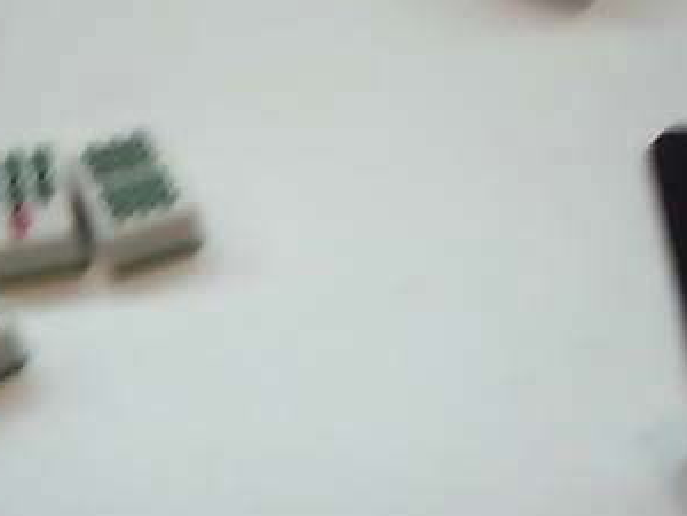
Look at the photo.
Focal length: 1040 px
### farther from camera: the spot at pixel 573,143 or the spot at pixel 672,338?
the spot at pixel 573,143

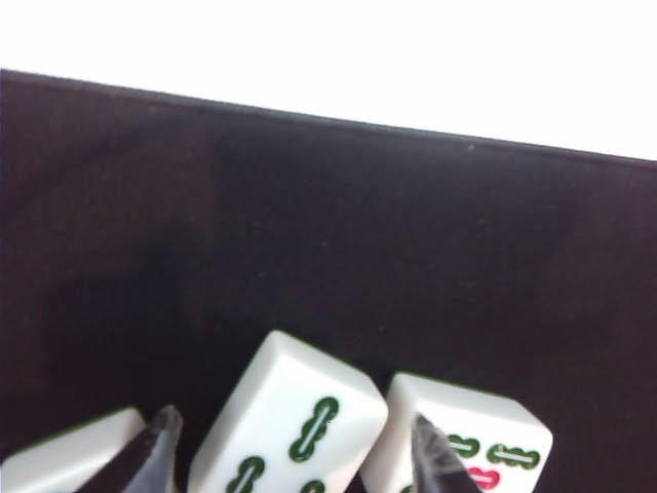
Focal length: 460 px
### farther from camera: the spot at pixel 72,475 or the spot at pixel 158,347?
the spot at pixel 158,347

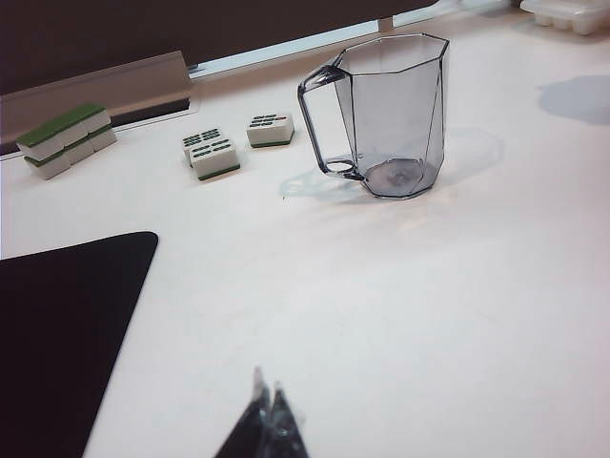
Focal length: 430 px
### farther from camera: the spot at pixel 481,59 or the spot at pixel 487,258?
the spot at pixel 481,59

